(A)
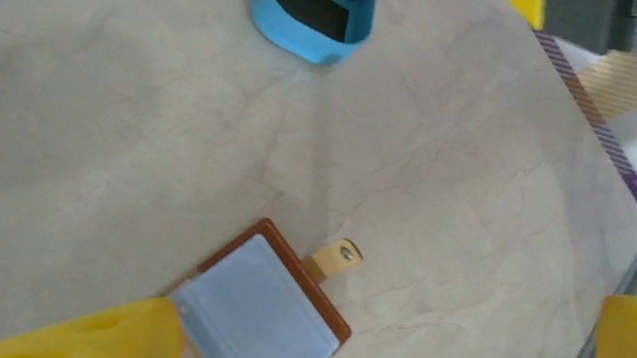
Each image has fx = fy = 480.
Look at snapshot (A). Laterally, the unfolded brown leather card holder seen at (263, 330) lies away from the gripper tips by 7.6 cm left.
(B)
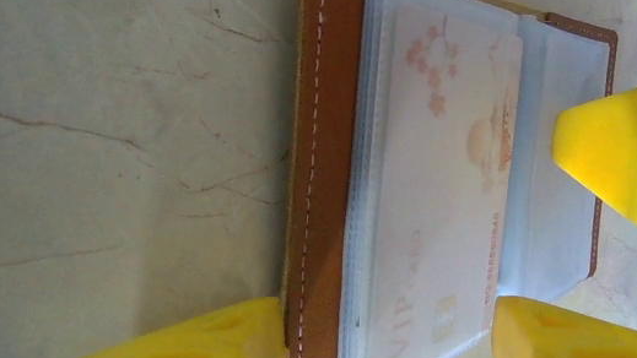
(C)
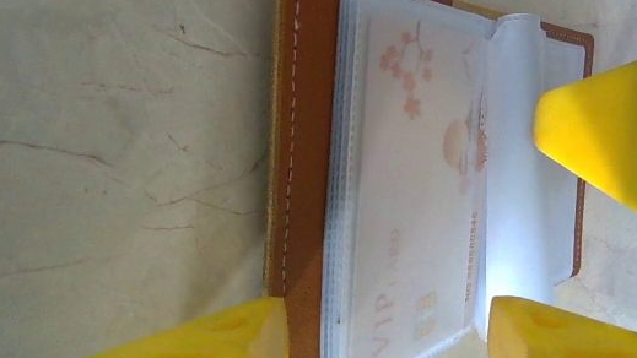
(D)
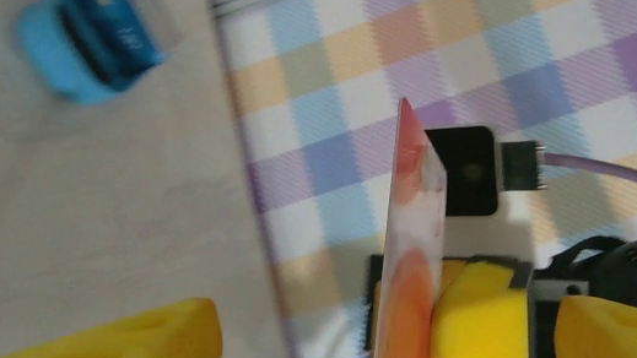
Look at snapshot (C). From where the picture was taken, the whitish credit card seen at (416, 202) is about 11.9 cm away.
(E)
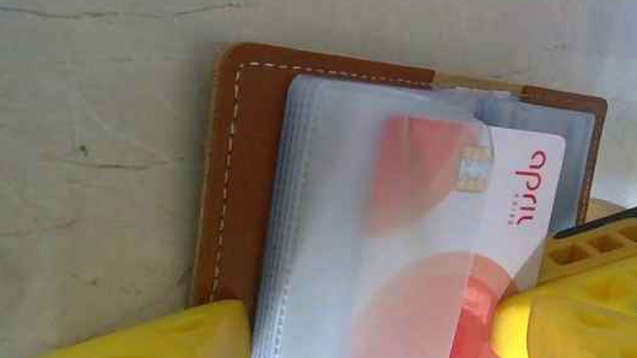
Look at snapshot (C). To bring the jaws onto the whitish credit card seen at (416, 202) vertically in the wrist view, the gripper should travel 0.6 cm up.
